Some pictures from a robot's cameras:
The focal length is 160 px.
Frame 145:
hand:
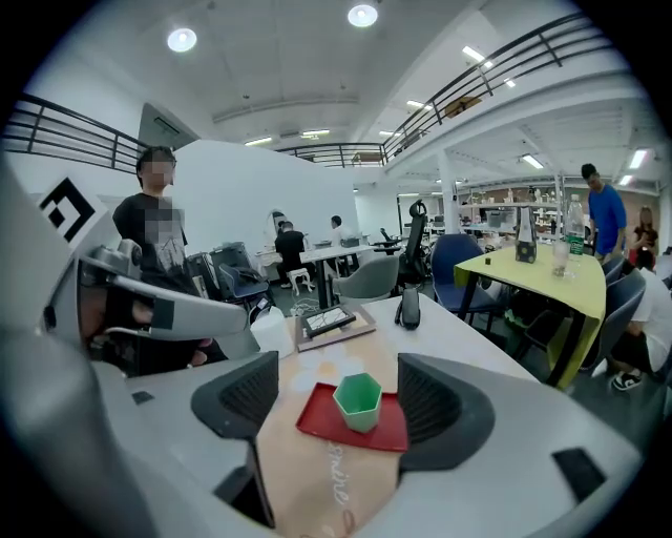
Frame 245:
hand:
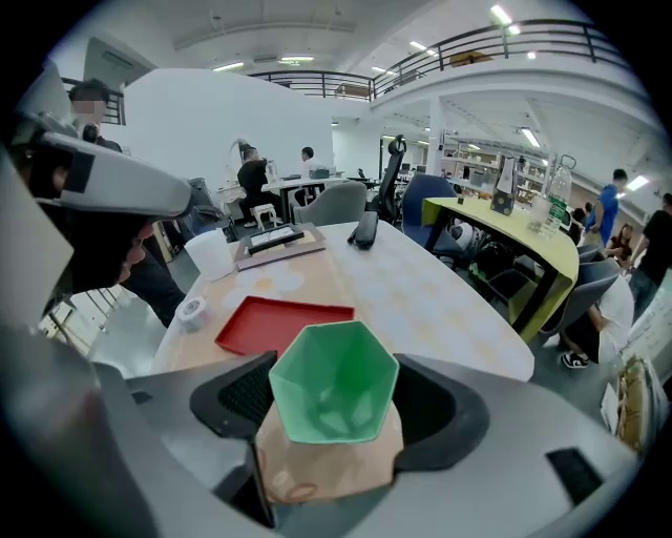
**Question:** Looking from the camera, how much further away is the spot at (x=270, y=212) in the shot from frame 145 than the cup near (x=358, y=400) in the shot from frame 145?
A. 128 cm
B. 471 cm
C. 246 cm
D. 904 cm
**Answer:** C

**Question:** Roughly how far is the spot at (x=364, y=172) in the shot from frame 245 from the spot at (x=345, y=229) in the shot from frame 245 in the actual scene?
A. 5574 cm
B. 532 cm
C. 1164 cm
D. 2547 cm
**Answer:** B

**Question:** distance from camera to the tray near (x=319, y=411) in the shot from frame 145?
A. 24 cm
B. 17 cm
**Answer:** A

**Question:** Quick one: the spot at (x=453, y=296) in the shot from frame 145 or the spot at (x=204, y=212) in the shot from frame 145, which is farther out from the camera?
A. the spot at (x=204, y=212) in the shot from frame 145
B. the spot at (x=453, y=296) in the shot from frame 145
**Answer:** A

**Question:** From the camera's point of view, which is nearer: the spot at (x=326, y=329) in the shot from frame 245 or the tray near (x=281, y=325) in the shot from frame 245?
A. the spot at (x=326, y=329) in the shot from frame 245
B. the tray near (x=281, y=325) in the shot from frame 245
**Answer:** A

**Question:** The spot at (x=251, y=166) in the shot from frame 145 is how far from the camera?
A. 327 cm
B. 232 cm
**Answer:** B

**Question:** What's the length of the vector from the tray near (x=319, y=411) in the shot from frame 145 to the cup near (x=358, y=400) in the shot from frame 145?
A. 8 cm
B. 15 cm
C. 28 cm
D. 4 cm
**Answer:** A

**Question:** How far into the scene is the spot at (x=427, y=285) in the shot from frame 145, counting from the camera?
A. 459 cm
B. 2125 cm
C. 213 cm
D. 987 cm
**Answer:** C

